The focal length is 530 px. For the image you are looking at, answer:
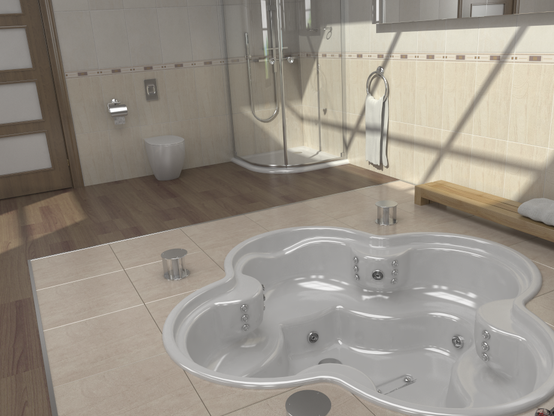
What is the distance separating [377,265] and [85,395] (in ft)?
6.07

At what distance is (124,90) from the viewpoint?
5.02 meters

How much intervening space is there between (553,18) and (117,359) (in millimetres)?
3014

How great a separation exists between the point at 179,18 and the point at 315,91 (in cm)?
149

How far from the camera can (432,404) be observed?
2.84 m

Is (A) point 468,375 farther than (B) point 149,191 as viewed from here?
No

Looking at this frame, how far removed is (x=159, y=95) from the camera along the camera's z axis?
518 cm

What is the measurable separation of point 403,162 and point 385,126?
36cm

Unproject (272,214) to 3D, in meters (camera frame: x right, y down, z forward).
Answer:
(-0.04, 0.05, 3.95)

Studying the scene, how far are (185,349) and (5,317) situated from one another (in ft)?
3.30

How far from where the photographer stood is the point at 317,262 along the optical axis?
142 inches

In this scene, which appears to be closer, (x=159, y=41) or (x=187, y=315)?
(x=187, y=315)

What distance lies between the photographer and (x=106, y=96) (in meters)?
4.95

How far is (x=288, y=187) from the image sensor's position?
4632 millimetres

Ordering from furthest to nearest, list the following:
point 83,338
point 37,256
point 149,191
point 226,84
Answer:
point 226,84 > point 149,191 > point 37,256 > point 83,338

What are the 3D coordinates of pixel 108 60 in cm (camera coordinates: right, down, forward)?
(-156, -136, 488)

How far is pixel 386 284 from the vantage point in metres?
3.29

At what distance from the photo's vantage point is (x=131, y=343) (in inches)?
93.8

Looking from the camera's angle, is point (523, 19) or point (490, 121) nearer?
point (523, 19)

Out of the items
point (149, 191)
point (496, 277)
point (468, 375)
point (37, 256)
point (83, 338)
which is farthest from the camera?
point (149, 191)

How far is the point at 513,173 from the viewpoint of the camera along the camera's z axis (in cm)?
358

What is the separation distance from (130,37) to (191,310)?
10.5ft

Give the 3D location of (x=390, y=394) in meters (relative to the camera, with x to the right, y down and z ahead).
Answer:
(0.62, 1.03, 2.93)
